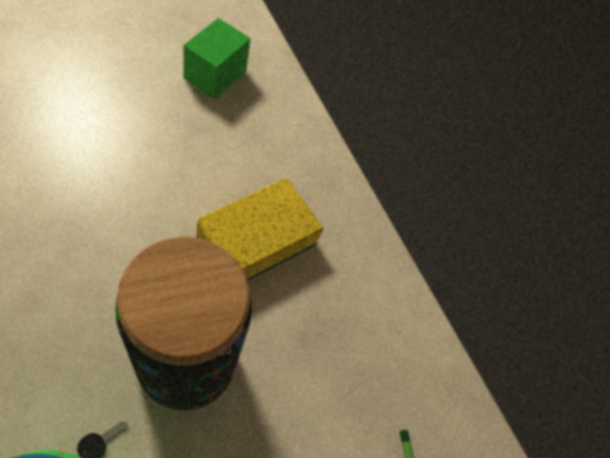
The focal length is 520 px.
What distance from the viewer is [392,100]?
1.898m

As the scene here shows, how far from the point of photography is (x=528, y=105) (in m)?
2.008

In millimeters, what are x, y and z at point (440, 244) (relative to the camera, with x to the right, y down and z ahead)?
(405, 47, 1644)

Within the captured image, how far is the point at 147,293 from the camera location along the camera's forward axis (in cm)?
28.7

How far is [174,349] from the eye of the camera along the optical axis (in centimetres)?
27.5

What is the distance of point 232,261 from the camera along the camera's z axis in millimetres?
307

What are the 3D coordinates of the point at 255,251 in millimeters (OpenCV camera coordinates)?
(-43, 20, 441)

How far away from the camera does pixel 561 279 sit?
1.666 metres

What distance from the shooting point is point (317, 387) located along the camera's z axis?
1.409 ft

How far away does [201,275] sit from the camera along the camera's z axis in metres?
0.299

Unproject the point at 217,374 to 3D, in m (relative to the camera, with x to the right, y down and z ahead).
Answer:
(-0.055, 0.092, 0.320)

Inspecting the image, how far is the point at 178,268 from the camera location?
29.8 cm
